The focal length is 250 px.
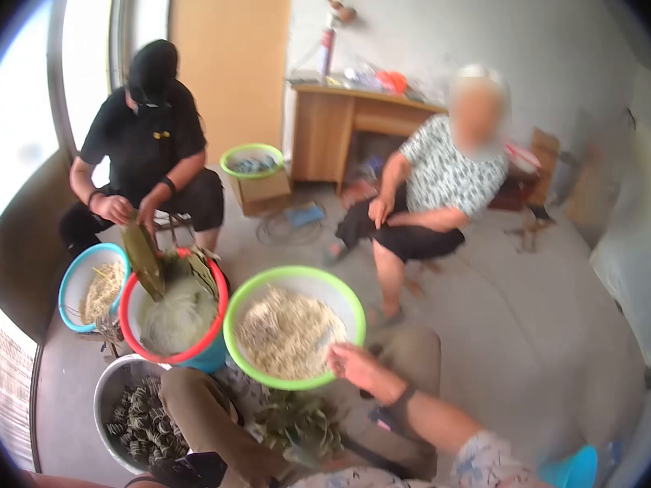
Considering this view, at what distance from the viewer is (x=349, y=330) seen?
2.261 ft

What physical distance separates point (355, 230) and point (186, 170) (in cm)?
67.7

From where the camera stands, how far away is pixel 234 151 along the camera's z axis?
4.762 ft

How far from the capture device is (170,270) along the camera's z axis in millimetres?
711

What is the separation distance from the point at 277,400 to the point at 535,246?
2149mm

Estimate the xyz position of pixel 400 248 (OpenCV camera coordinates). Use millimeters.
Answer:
(270, 15, 874)

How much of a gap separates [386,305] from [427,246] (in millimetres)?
283

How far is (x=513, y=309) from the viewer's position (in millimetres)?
1159

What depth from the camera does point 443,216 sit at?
805mm

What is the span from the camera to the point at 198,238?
36.76 inches

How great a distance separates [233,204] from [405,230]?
0.946m

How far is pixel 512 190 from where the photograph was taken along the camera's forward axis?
80.33 inches

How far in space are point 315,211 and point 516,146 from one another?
5.058 feet

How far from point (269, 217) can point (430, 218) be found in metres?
0.879

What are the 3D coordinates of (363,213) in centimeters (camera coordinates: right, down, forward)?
(14.4, -11.7, 94.2)

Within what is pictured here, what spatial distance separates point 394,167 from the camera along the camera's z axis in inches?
34.95

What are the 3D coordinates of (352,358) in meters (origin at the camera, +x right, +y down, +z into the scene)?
(0.053, 0.227, 0.460)

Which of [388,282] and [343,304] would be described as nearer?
[343,304]

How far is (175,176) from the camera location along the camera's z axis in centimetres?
73.2
